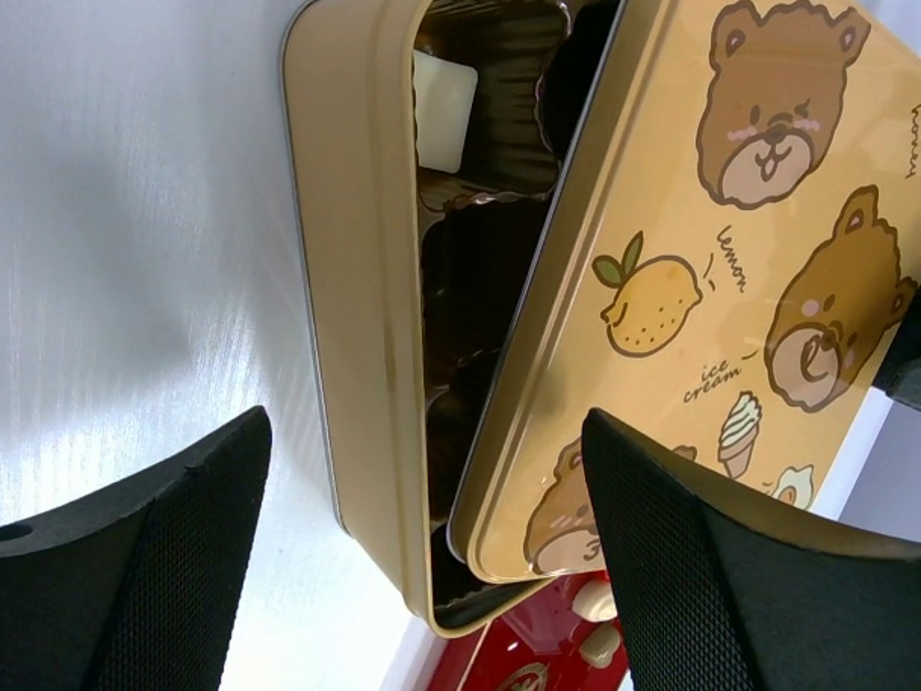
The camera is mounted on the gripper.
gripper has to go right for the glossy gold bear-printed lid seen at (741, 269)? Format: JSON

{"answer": true}

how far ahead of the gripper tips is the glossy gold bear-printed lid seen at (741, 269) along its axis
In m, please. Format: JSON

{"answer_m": 0.044}

